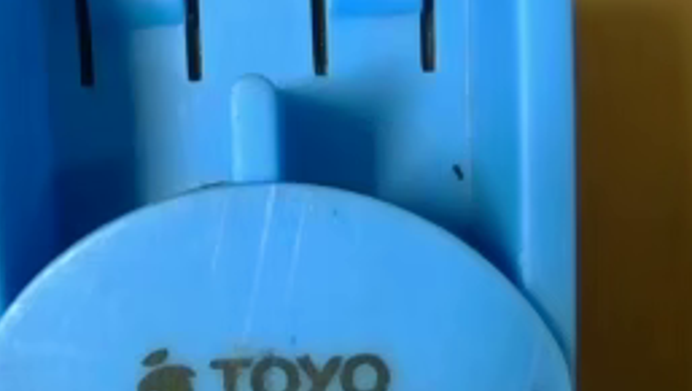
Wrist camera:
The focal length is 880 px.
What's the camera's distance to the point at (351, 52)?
About 8.3 cm from the camera.
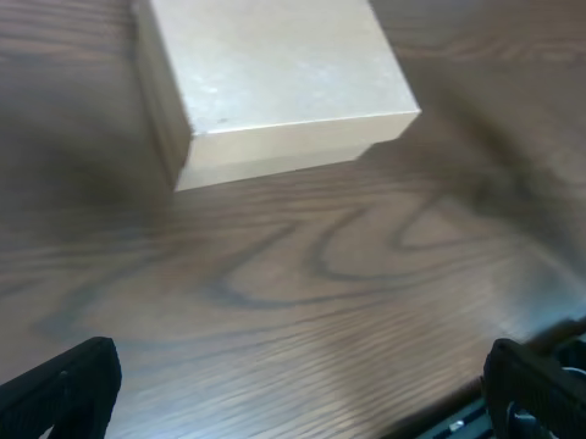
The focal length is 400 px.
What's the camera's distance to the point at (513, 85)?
About 58.4 cm from the camera.
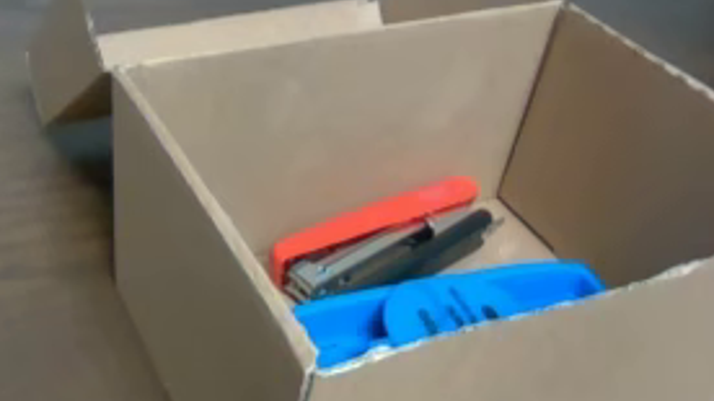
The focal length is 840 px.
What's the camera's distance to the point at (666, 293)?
About 23.6 cm from the camera.
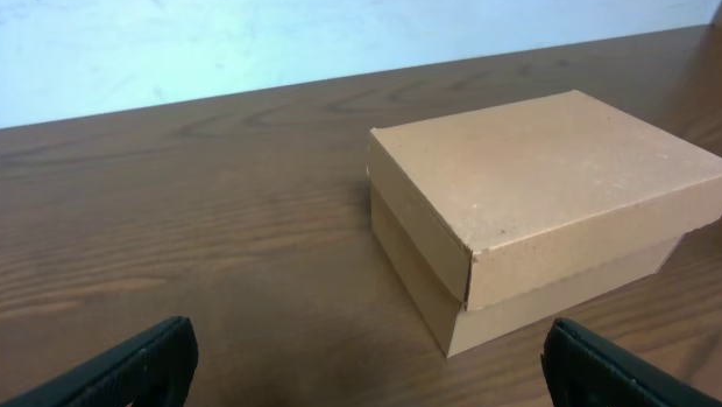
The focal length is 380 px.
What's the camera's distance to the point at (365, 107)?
About 52.7 cm from the camera.
